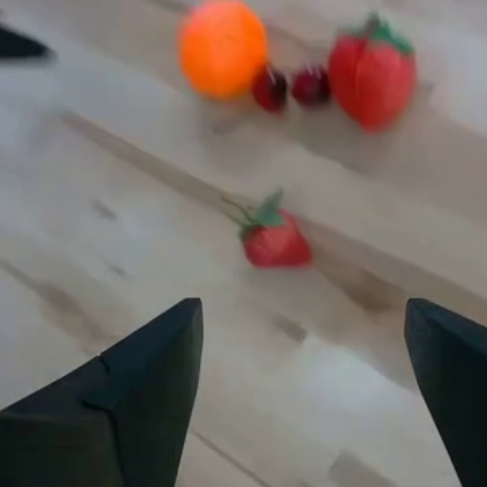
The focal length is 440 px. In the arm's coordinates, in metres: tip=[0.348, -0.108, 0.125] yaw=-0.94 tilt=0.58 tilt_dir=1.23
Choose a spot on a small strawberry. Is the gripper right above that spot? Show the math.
Small strawberry: pixel (275, 242)
Where the gripper would land: (380, 303)
Offset right in the picture: about -0.048 m
Offset up in the picture: about 0.030 m
Picture right, in the arm's axes = (cos(yaw), sin(yaw)) = (cos(-0.94), sin(-0.94)) = (0.590, -0.808)
Picture up, in the arm's axes = (-sin(yaw), cos(yaw)) = (0.808, 0.590)
Move = offset right * picture right + offset up * picture up = -0.048 * (0.590, -0.808) + 0.030 * (0.808, 0.590) = (-0.004, 0.056) m
Target = tip + move = (0.348, -0.108) + (-0.004, 0.056) = (0.344, -0.052) m
Distance to move = sqrt((-0.004)^2 + 0.056^2) = 0.056 m
Lined up (within 0.02 m)? 0.056 >= 0.02, so no
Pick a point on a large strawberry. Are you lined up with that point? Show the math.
Large strawberry: pixel (369, 75)
Where the gripper would land: (380, 303)
Offset right in the picture: about 0.002 m
Offset up in the picture: about 0.106 m
Picture right, in the arm's axes = (cos(yaw), sin(yaw)) = (cos(-0.94), sin(-0.94)) = (0.590, -0.808)
Picture up, in the arm's axes = (-sin(yaw), cos(yaw)) = (0.808, 0.590)
Move = offset right * picture right + offset up * picture up = 0.002 * (0.590, -0.808) + 0.106 * (0.808, 0.590) = (0.087, 0.061) m
Target = tip + move = (0.348, -0.108) + (0.087, 0.061) = (0.435, -0.047) m
Distance to move = sqrt(0.087^2 + 0.061^2) = 0.106 m
Lined up (within 0.02 m)? 0.106 >= 0.02, so no
